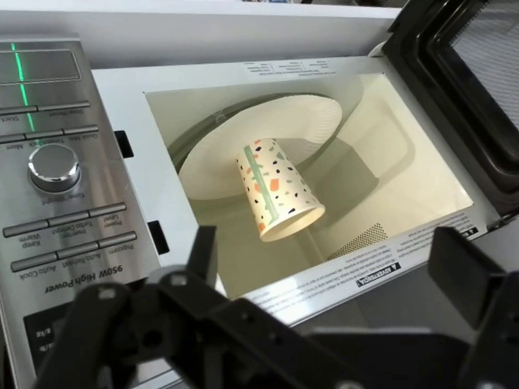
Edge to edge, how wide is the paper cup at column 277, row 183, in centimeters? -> 7.0 centimeters
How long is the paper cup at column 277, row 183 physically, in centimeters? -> 12.5 centimeters
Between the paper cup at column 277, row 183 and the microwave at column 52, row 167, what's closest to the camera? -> the microwave
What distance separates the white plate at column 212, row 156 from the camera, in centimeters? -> 48.4 centimeters
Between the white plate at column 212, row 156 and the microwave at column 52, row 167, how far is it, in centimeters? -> 25.8 centimeters
